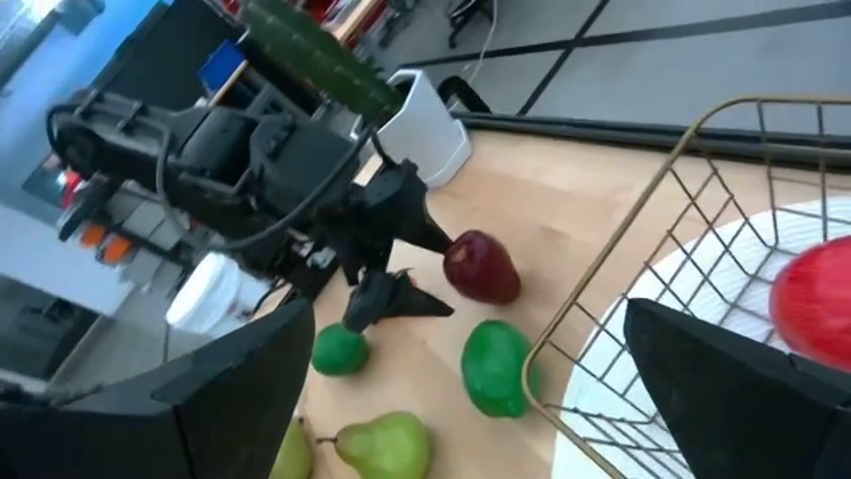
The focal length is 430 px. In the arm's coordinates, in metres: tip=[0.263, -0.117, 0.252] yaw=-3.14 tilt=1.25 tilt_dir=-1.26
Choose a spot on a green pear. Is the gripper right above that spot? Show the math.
Green pear: at (382, 446)
Spot straight below the gripper: below the picture
Error right in the picture ≈ -0.252 m
Error up in the picture ≈ 0.075 m
Picture right, in the arm's axes = (cos(yaw), sin(yaw)) = (cos(-3.14), sin(-3.14)) = (-1.000, -0.002)
Picture up, in the arm's axes = (-sin(yaw), cos(yaw)) = (0.002, -1.000)
Move = error right * picture right + error up * picture up = -0.252 * (-1.000, -0.002) + 0.075 * (0.002, -1.000) = (0.252, -0.074) m
New position = tip + move = (0.263, -0.117) + (0.252, -0.074) = (0.515, -0.191) m
Length of the move = sqrt(0.252^2 + (-0.074)^2) = 0.263 m
Lined up (within 0.02 m)? 0.263 >= 0.02, so no
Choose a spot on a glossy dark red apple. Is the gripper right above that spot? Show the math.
Glossy dark red apple: at (480, 270)
Spot straight below the gripper: below the picture
Error right in the picture ≈ -0.123 m
Error up in the picture ≈ 0.207 m
Picture right, in the arm's axes = (cos(yaw), sin(yaw)) = (cos(-3.14), sin(-3.14)) = (-1.000, -0.002)
Picture up, in the arm's axes = (-sin(yaw), cos(yaw)) = (0.002, -1.000)
Move = error right * picture right + error up * picture up = -0.123 * (-1.000, -0.002) + 0.207 * (0.002, -1.000) = (0.123, -0.207) m
New position = tip + move = (0.263, -0.117) + (0.123, -0.207) = (0.386, -0.324) m
Length of the move = sqrt(0.123^2 + (-0.207)^2) = 0.241 m
Lined up (within 0.02 m)? 0.241 >= 0.02, so no
